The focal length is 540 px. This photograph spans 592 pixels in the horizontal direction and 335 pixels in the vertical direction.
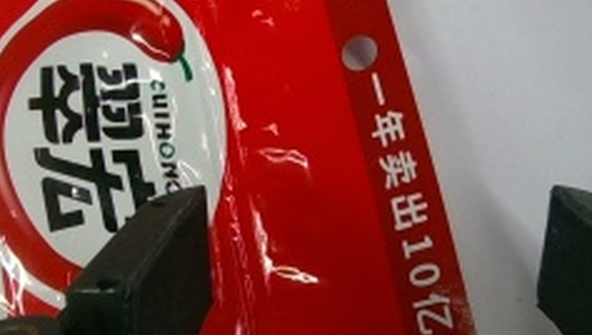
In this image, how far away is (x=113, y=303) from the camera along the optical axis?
6.4 cm

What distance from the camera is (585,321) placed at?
0.254 ft

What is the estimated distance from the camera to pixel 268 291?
0.114 meters

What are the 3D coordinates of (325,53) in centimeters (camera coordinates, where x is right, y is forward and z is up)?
(0.7, 12.1, 2.5)

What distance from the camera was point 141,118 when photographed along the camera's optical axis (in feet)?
0.426

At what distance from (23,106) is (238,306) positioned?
7.3cm

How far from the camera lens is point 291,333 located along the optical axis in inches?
4.34

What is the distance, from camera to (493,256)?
118mm

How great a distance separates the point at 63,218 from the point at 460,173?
0.092 meters

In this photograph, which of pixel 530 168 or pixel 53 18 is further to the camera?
pixel 53 18

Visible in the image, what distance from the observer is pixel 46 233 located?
0.128 metres

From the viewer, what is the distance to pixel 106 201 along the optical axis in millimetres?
127

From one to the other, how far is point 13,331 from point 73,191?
67 millimetres

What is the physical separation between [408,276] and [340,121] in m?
0.036

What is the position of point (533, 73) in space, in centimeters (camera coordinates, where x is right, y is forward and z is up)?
(5.6, 12.5, 2.2)

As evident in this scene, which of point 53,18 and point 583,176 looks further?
point 53,18

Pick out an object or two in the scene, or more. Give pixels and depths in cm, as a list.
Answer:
- red packet (278,138): 12.1 cm
